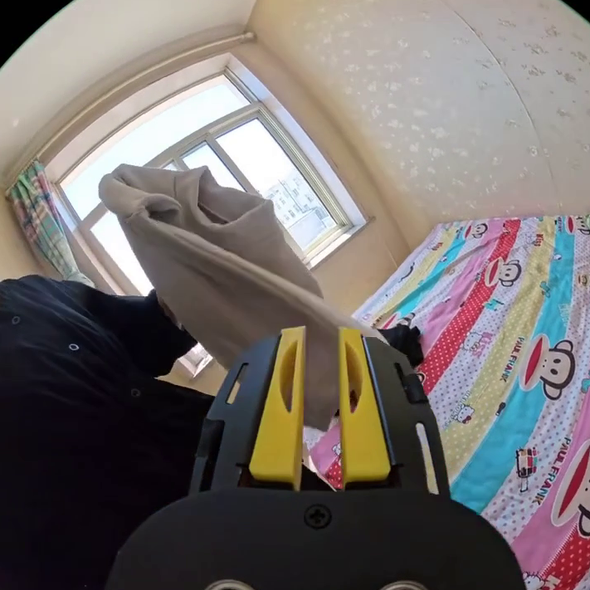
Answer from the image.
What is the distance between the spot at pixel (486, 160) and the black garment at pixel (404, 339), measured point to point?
About 137.7cm.
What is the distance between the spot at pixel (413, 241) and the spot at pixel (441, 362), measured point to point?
About 173.0cm.
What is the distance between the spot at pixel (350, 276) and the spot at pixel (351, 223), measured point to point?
About 59.4cm.
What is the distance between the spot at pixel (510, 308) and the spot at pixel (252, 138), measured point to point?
About 241.2cm.
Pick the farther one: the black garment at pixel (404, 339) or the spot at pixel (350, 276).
That would be the spot at pixel (350, 276).
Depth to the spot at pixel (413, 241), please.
I'd say 215.1cm.
